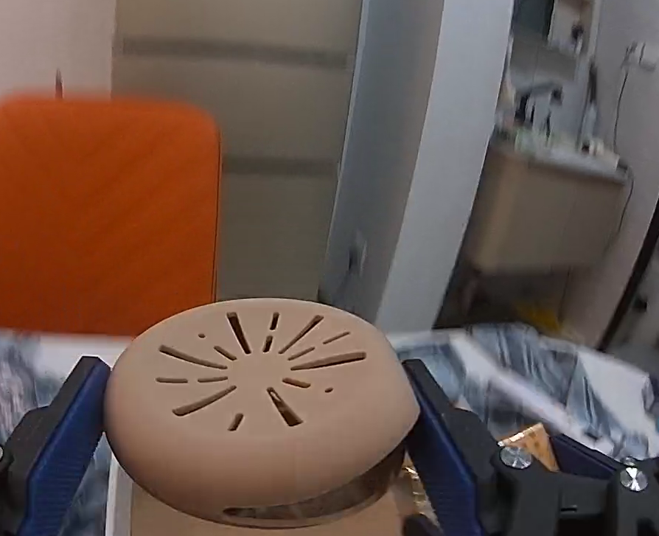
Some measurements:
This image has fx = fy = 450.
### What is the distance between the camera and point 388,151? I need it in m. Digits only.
1.3

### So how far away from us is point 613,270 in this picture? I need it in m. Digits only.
1.8

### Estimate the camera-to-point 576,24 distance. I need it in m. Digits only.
1.6

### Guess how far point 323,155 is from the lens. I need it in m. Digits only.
1.0

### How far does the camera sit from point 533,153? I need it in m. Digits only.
1.3

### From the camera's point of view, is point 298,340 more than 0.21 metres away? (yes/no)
No

